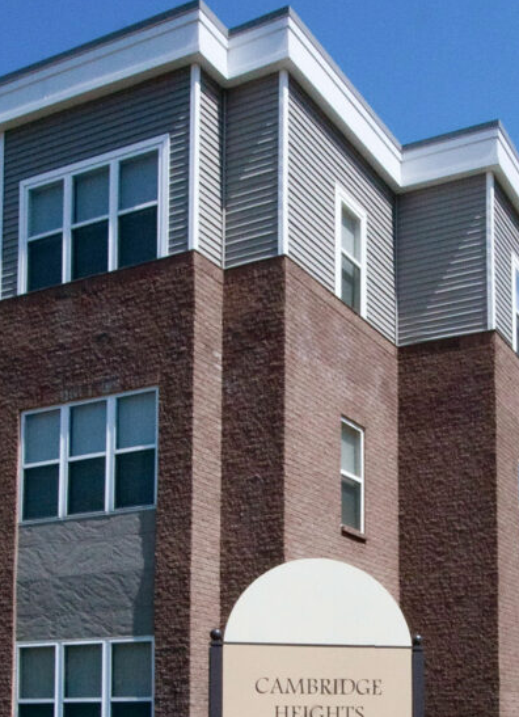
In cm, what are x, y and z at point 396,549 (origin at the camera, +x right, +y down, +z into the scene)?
(209, 291, 1925)

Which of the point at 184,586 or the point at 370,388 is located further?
the point at 370,388

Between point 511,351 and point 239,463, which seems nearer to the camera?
point 239,463

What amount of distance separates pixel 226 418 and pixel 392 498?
3896 millimetres

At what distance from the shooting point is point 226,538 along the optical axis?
16188mm

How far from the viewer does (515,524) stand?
19686 mm

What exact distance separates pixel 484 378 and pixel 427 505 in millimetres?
2118

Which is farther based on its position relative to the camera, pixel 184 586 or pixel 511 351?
pixel 511 351

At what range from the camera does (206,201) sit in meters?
17.2

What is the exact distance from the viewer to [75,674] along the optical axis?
16432mm

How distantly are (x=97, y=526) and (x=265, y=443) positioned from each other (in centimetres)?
249

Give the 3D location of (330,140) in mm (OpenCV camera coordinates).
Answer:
(1034, -3116, 18726)

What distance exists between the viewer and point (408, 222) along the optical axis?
2068cm

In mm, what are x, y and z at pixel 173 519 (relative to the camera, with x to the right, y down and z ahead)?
(-1077, 2014, 15936)

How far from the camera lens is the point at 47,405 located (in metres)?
17.5

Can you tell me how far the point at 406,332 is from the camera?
20.2 m

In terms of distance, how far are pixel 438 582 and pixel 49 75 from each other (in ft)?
30.2

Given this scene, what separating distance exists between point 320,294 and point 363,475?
2807mm

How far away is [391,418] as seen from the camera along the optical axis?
1963cm

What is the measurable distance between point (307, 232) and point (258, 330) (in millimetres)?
1789

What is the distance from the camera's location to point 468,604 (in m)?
18.6
